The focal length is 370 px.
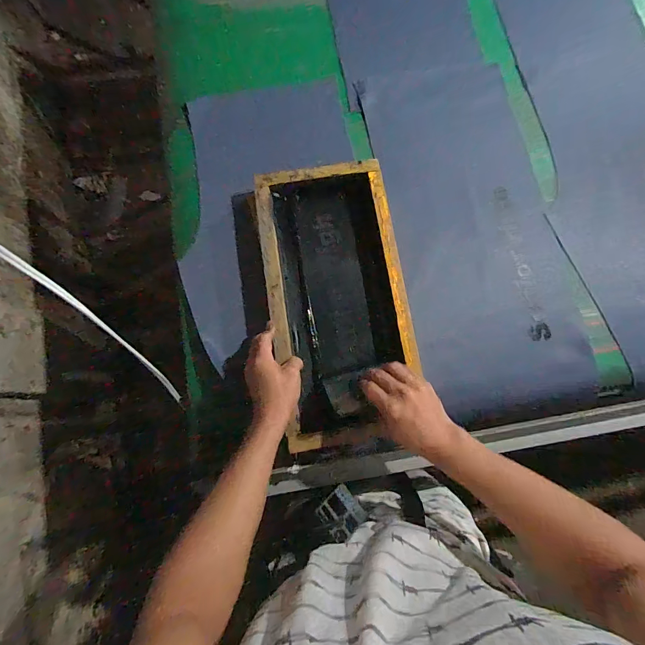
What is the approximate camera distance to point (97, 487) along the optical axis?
4.258 ft

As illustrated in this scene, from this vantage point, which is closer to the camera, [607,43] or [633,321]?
[633,321]

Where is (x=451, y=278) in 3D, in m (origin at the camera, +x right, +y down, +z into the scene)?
(0.227, -0.078, 0.647)

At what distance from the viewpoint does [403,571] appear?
382mm

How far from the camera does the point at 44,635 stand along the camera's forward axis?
92.9cm

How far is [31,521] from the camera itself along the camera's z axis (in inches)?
38.29

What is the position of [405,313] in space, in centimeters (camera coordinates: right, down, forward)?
(12.9, -1.4, 57.3)

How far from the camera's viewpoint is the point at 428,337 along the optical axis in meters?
0.678

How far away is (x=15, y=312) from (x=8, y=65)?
1.201m

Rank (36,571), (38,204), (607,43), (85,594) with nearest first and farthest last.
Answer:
1. (607,43)
2. (36,571)
3. (85,594)
4. (38,204)

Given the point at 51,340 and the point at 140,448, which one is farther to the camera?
the point at 140,448

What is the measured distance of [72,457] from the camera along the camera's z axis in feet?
4.038

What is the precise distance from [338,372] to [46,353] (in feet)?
3.436

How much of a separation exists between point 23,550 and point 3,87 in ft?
5.291

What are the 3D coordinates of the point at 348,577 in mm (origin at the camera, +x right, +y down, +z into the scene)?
(27, 270, 390)

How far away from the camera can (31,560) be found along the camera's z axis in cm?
94.8

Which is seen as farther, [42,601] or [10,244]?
[10,244]

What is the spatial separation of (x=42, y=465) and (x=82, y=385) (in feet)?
0.930

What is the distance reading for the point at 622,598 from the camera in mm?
337

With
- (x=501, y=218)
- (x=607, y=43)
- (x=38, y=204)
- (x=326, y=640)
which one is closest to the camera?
(x=326, y=640)

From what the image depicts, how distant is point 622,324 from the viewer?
0.678 m

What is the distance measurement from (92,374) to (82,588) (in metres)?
0.662

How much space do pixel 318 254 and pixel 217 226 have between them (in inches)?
7.10
